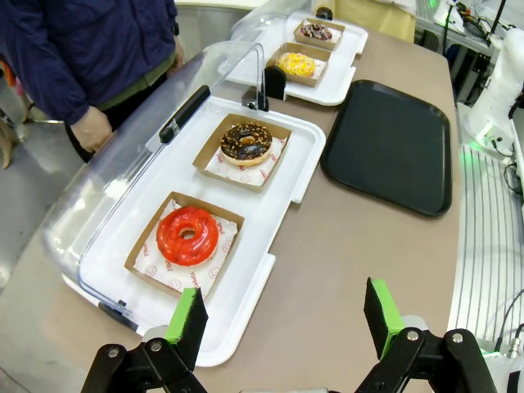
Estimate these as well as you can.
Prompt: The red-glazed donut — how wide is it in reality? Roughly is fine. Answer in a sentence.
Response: I'd estimate 90 millimeters.

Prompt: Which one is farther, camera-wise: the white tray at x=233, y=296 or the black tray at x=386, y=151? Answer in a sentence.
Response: I think the black tray.

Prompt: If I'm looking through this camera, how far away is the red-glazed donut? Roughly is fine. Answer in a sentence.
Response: I'd estimate 399 millimeters.

